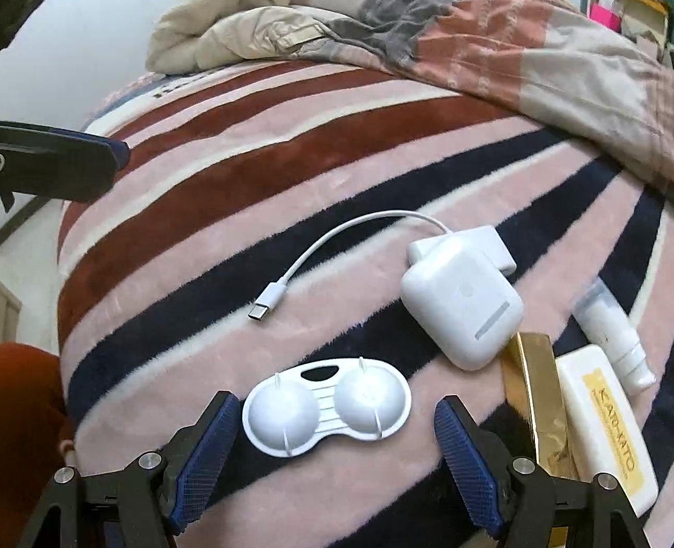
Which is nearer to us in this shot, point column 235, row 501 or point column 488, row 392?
Point column 235, row 501 is the nearer one.
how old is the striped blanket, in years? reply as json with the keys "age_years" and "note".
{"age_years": null, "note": "can't tell the blanket's age from a photo"}
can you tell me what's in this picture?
a gripper is reaching over a striped fuzzy blanket with a white contact-lens-style case, a white earbud case, a short white cable, a gold box and a few other small items on it.
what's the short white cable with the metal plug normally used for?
it's normally used to connect or charge electronic devices.
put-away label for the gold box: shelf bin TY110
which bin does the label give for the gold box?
bin TY110
